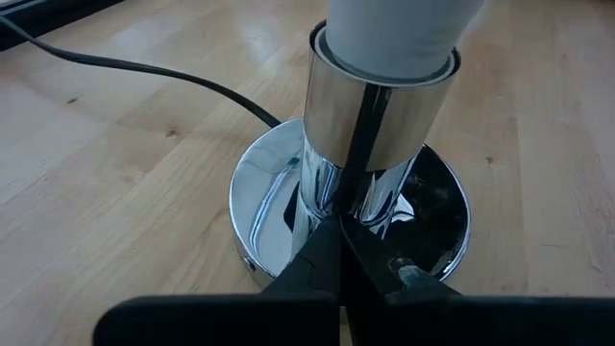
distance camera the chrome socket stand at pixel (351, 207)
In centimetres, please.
The chrome socket stand at pixel (351, 207) sits about 10.9 centimetres away.
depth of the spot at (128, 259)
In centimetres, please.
14.9 centimetres, roughly.
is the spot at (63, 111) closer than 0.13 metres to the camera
no
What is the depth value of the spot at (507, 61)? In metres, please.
Around 0.272 metres.
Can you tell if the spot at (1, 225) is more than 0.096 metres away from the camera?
yes
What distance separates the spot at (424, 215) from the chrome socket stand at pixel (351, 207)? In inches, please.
Just about 2.1 inches.
